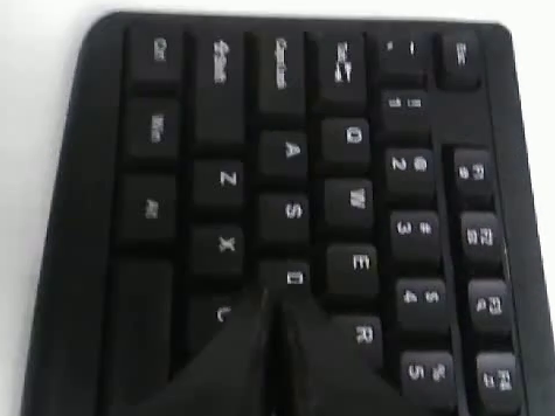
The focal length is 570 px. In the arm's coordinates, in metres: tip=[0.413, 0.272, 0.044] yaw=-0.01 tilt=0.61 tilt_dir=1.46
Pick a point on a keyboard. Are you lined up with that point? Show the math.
Keyboard: pixel (340, 160)
Where the gripper would land if lowered straight down: (255, 352)
Offset right in the picture ≈ 0.023 m
Offset up in the picture ≈ 0.055 m
Picture right, in the arm's axes = (cos(yaw), sin(yaw)) = (cos(-0.01), sin(-0.01)) = (1.000, -0.010)
Picture up, in the arm's axes = (-sin(yaw), cos(yaw)) = (0.010, 1.000)
Move = offset right · picture right + offset up · picture up = 0.023 · (1.000, -0.010) + 0.055 · (0.010, 1.000) = (0.024, 0.055) m
New position = tip + move = (0.413, 0.272) + (0.024, 0.055) = (0.437, 0.327) m
Length of the move = √(0.024² + 0.055²) = 0.060 m
Lined up (within 0.02 m)? 0.060 ≥ 0.02, so no
